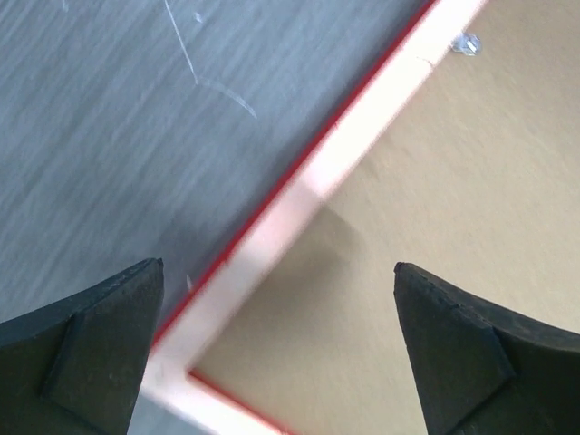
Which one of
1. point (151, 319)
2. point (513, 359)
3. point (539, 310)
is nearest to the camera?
point (513, 359)

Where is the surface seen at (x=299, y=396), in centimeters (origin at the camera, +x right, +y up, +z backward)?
(0.4, -8.5, -18.5)

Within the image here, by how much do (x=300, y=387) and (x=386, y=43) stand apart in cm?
16.3

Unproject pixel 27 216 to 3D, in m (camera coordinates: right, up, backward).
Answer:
(-0.104, 0.001, -0.153)

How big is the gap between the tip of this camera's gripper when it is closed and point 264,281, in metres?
0.024

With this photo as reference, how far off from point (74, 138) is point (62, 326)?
9.6 centimetres

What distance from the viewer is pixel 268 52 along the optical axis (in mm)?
164

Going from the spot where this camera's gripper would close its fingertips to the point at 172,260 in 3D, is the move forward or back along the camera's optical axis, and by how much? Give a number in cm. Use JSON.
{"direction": "forward", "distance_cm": 1.9}

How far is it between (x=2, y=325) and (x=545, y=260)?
22.8 centimetres

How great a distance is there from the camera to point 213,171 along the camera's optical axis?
0.547 feet

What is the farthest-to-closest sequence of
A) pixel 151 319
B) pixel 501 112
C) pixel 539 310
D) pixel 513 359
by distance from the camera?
pixel 539 310 > pixel 501 112 > pixel 151 319 > pixel 513 359

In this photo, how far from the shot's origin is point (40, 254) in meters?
0.156

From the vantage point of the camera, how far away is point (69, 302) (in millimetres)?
98

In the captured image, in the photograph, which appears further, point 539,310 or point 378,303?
point 539,310

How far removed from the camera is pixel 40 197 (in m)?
0.153

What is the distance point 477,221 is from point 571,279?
70mm

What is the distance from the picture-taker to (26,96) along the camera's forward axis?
14.6cm

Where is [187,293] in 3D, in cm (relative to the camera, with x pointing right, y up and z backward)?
(-4.5, -3.3, -17.1)

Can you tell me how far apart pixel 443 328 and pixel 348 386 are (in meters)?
0.101

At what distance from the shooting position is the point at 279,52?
0.165m

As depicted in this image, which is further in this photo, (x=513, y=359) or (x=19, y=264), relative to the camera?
(x=19, y=264)

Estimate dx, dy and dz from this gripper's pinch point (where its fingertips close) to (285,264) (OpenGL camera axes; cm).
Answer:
(0.3, -0.2, -2.2)

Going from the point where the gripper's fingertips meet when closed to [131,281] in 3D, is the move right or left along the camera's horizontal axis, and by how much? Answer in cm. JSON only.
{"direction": "left", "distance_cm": 4.3}

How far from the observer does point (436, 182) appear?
7.13 inches

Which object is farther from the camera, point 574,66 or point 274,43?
point 574,66

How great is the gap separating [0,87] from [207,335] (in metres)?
0.125

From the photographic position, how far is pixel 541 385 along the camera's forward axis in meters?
0.065
